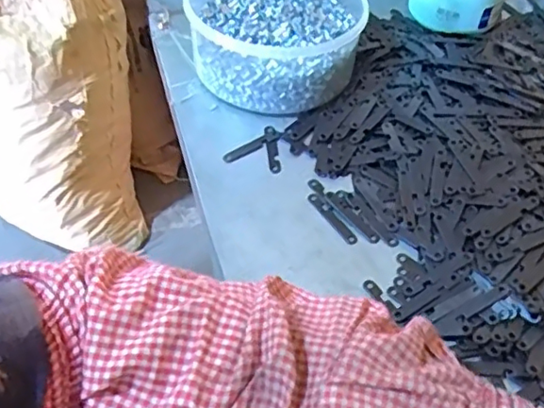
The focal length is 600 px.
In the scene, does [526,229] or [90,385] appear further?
[526,229]

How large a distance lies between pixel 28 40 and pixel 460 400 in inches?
41.47

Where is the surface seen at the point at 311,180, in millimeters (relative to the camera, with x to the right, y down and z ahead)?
(30, -17, 454)

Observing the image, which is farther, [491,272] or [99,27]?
[99,27]

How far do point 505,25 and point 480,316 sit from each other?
34.9 cm

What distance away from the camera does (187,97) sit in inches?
20.44

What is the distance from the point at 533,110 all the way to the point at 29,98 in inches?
37.48

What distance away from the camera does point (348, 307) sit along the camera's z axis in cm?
30.8

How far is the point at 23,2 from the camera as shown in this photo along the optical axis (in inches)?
43.63

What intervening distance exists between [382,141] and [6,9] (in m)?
0.897

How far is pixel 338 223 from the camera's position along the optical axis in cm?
42.9

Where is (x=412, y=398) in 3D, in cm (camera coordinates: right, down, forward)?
(6.1, 8.3, 25.6)

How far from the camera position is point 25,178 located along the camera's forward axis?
125.6cm

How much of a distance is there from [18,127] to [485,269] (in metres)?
1.052

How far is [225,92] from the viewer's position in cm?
50.0

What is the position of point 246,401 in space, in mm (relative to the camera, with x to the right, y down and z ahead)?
(-11, 88, 268)

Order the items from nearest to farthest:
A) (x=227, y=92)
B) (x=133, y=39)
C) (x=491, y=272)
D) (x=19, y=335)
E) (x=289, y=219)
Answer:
(x=19, y=335)
(x=491, y=272)
(x=289, y=219)
(x=227, y=92)
(x=133, y=39)

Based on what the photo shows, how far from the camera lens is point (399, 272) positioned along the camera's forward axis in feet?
1.304

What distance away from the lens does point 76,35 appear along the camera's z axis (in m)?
1.173

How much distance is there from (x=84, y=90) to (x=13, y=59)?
13.9cm

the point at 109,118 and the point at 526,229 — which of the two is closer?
the point at 526,229

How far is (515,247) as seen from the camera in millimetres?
391

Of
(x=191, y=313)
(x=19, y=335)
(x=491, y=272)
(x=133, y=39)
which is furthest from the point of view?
(x=133, y=39)
